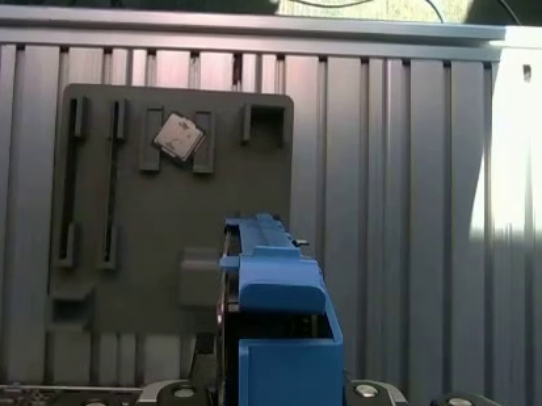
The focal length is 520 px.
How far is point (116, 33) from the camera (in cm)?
48.2
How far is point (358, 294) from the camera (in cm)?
47.4
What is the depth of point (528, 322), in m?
0.48
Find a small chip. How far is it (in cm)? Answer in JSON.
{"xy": [180, 137], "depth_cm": 45.4}
